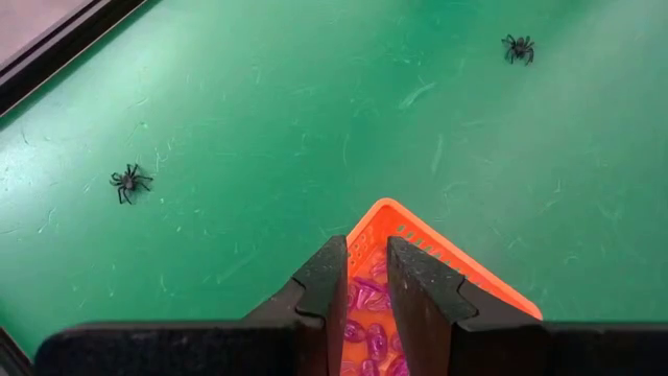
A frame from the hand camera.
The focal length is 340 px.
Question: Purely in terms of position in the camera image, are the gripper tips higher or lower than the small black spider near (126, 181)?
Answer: Lower.

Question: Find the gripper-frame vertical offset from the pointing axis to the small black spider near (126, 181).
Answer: 0.031 m down.

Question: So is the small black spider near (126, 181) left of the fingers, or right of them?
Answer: Left.

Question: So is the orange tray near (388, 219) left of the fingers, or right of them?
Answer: Right.

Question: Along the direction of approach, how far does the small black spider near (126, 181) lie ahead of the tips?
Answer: 0.163 m.

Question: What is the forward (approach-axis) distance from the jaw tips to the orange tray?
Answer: 0.099 m.

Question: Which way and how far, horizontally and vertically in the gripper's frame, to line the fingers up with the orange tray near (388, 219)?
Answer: 0.022 m right and 0.035 m down.

